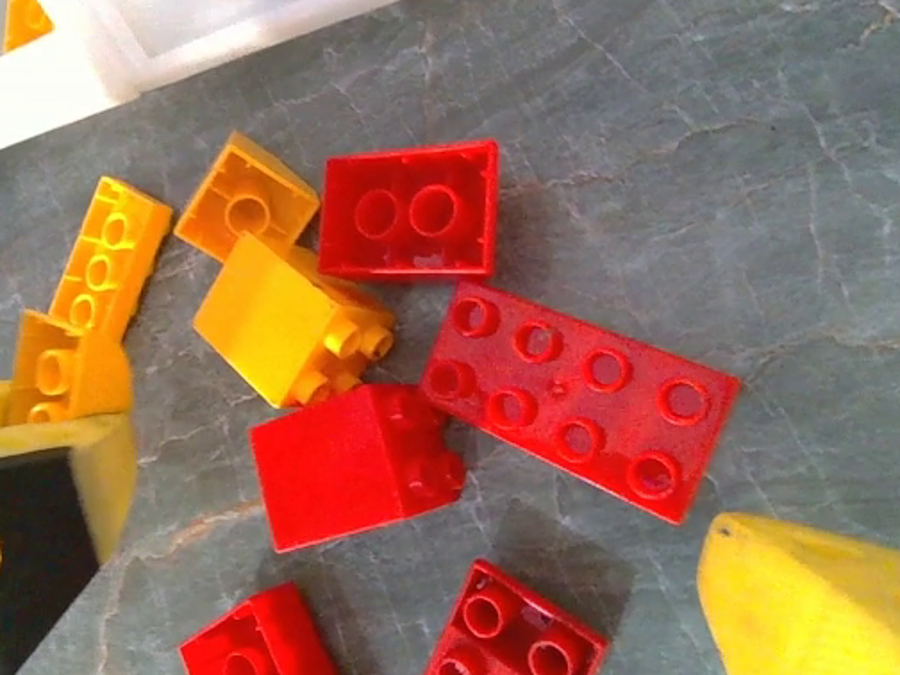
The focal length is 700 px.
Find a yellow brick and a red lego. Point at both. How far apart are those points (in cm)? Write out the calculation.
Yellow brick: at (295, 331), depth ≈ 17.7 cm
Red lego: at (359, 461), depth ≈ 16.3 cm
Offset in the image plane ≈ 3.4 cm
Depth offset = 17.7 − 16.3 = 1.4 cm
Distance = √(offset in the image plane² + depth offset²) = √(3.4² + 1.4²) = 3.7 cm
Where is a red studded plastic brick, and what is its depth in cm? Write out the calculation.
Pixel: (604, 406)
Edge pixels: (437, 341), (712, 453)
Span in pixels = √((712 − 437)² + (453 − 341)²) = 297 px
True span ≈ 6.3 cm
Distance = focal length × true span ÷ span in pixels = 700 × 6.3 ÷ 297 = 14.8 cm
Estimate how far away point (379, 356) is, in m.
0.192
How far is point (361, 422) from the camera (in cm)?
16.4
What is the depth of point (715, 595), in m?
0.091
